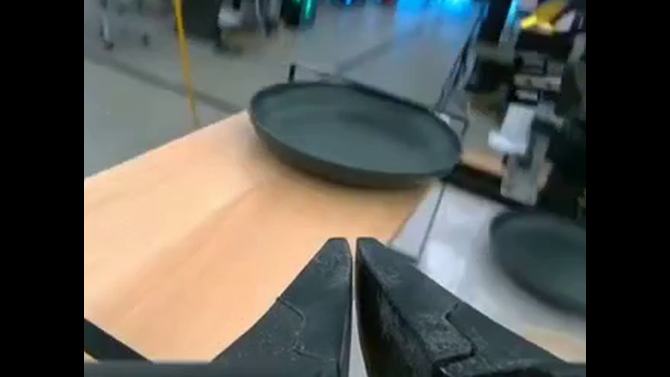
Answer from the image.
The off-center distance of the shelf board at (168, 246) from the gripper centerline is 9.2 cm left.
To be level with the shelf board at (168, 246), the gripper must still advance 15.6 cm.
